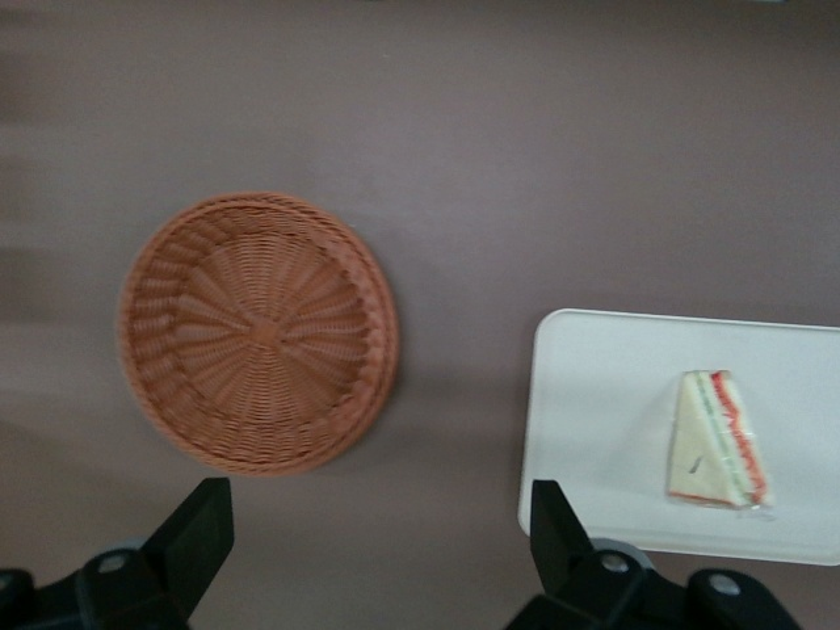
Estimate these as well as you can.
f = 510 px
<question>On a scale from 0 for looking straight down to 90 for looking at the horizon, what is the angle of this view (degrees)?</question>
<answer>6</answer>
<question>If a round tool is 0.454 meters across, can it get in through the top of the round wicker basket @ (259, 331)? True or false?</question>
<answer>False.</answer>
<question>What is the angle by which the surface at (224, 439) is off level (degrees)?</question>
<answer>49</answer>
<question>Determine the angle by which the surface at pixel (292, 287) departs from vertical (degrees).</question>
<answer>89</answer>
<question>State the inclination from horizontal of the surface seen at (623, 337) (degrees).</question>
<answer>0</answer>
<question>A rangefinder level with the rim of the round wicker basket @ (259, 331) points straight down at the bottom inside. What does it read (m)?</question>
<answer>0.045</answer>
